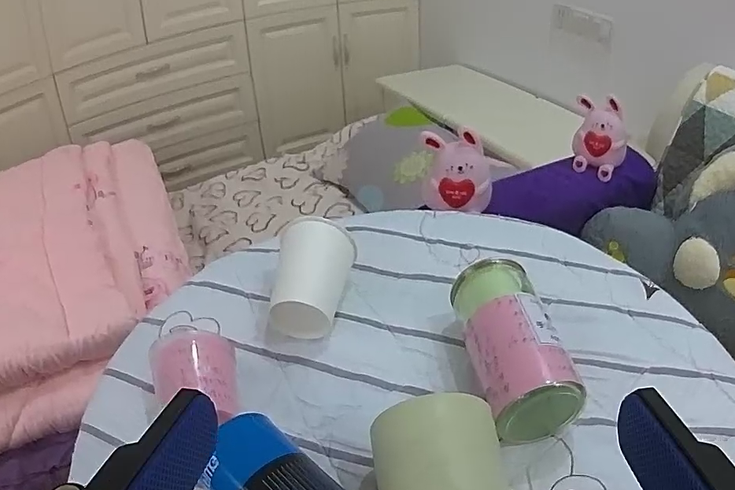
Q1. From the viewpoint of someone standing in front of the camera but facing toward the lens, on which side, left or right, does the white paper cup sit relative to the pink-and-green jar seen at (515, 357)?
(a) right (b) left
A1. (a)

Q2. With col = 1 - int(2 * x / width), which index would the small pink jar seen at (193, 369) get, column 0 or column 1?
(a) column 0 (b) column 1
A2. (b)

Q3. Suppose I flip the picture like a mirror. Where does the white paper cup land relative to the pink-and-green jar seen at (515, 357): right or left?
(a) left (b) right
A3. (b)

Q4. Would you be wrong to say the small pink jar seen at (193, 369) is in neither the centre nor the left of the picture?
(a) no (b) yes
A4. (b)

